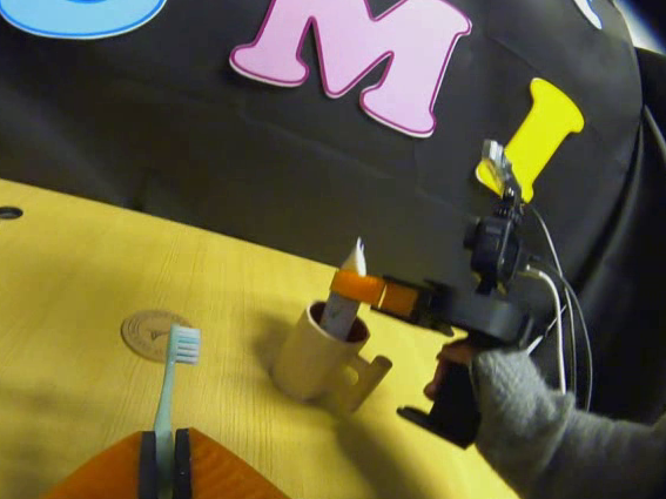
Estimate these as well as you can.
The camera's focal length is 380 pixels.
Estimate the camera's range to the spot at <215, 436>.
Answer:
29.7 cm
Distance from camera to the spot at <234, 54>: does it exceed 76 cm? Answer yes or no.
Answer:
no
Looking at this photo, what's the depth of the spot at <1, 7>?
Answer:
29.5 cm
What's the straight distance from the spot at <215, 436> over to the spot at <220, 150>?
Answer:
48.8 cm
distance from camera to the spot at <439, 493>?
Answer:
36.0 cm
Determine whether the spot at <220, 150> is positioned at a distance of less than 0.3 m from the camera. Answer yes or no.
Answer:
no
